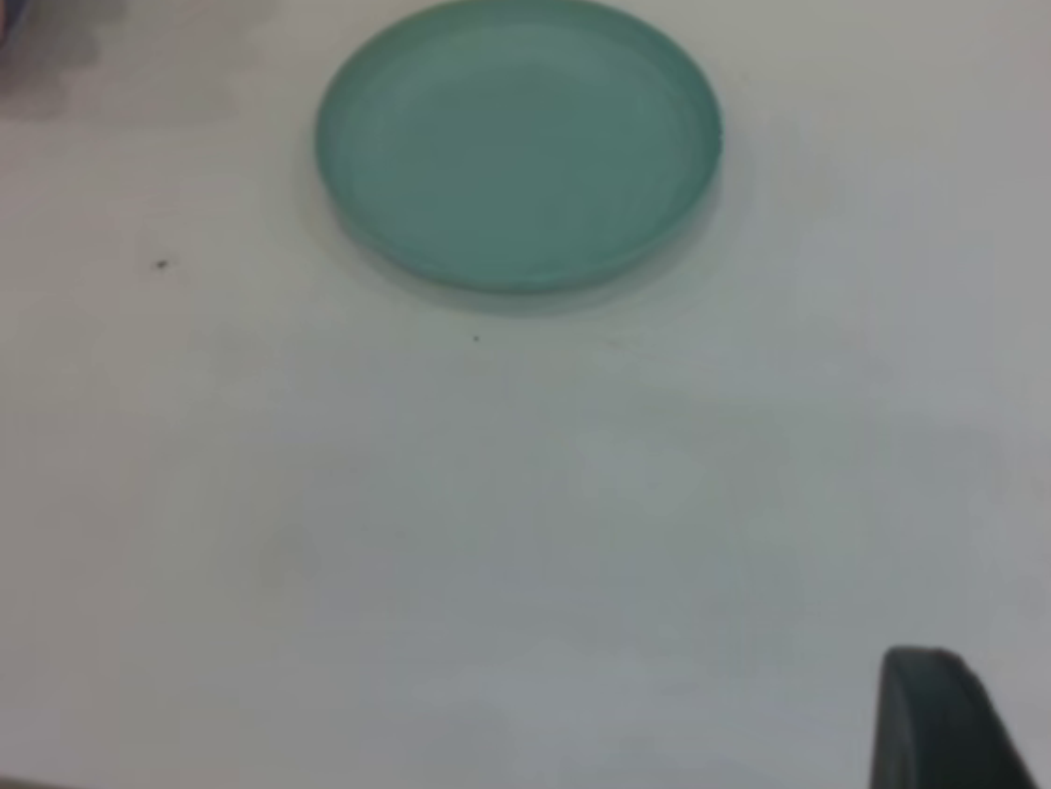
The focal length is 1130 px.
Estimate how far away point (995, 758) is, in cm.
10.1
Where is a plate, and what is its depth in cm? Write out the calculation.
Pixel: (517, 141)
Edge pixels: (316, 143), (720, 143)
Size in the image = 720 - 316 = 404 px
Real size ~ 22.8 cm
Depth = focal length * real size / size in the image = 1130 * 22.8 / 404 = 63.8 cm
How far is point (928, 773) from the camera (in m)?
0.098
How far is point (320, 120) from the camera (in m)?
0.653
